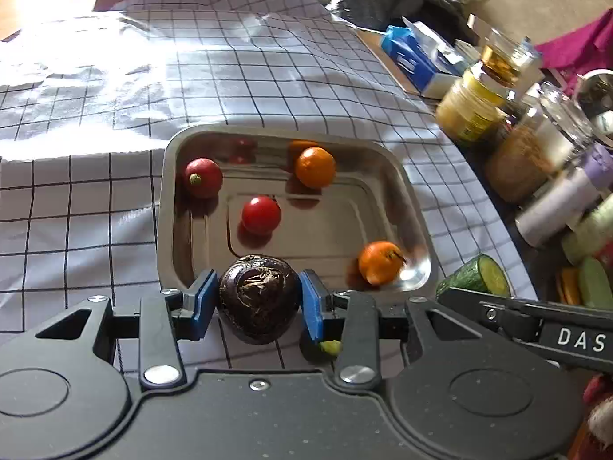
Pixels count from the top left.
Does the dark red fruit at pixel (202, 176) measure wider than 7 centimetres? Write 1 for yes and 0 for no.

0

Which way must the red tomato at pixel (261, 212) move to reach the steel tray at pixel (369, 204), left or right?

Right

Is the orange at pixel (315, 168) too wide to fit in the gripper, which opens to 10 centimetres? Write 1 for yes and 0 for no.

0

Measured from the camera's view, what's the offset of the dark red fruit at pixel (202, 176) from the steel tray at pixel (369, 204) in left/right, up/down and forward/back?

Left 16.5 centimetres, up 2.5 centimetres, back 6.5 centimetres

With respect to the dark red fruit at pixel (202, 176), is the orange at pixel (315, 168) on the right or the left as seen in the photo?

Right

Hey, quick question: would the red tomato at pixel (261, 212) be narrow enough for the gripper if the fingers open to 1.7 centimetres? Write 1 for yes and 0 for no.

0

